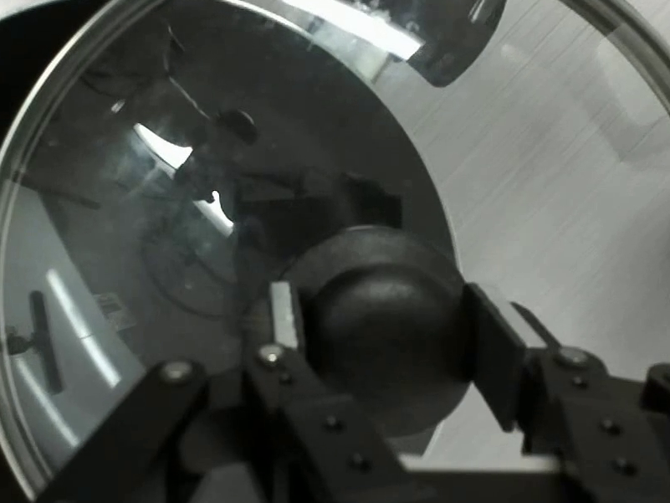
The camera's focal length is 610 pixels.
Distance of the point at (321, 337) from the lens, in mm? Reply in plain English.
The camera sees the point at (321, 337) at a depth of 156 millimeters.

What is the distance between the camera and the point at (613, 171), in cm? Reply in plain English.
From the viewpoint of this photo, the point at (613, 171) is 36.6 centimeters away.

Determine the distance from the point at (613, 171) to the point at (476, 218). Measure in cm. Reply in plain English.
The point at (613, 171) and the point at (476, 218) are 8.1 centimeters apart.

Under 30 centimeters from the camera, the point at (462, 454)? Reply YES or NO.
NO

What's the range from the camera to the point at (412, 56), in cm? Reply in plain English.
The range from the camera to the point at (412, 56) is 20.7 centimeters.

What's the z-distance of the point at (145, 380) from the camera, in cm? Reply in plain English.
The camera sees the point at (145, 380) at a depth of 11.4 centimeters.

